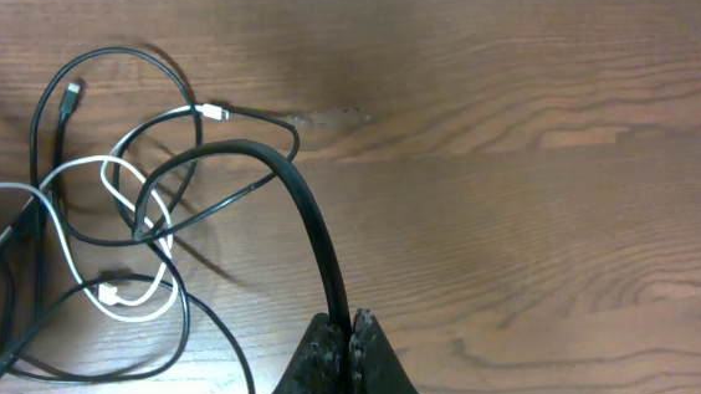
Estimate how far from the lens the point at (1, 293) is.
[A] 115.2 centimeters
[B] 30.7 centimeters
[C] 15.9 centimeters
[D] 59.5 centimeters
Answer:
B
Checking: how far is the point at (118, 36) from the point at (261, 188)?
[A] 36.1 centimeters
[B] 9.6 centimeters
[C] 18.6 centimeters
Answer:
C
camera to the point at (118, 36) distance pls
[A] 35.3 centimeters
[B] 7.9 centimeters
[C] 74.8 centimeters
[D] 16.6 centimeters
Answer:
A
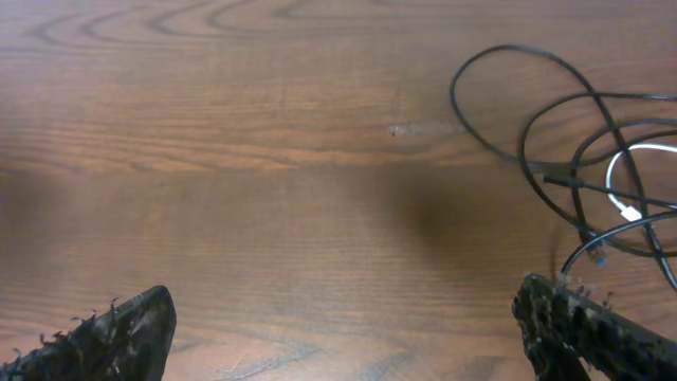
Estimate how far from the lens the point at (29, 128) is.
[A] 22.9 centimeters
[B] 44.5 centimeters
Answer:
B
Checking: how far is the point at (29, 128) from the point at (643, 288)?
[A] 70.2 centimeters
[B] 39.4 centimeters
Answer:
A
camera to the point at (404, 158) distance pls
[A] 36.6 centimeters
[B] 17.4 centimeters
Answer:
A
